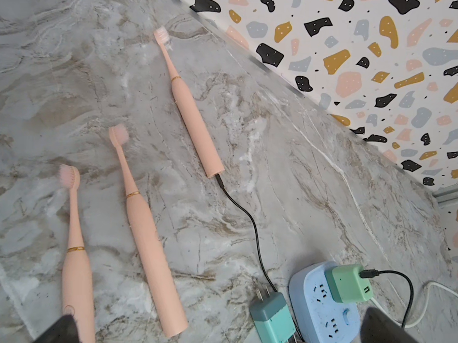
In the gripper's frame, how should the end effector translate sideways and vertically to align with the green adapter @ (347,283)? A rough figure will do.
0.17 m right, 0.20 m down.
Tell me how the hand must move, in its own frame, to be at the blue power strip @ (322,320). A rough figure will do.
0.14 m right, 0.23 m down, 0.17 m forward.
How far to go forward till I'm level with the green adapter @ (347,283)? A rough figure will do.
0.19 m.
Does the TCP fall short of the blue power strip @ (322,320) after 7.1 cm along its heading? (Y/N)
Y.
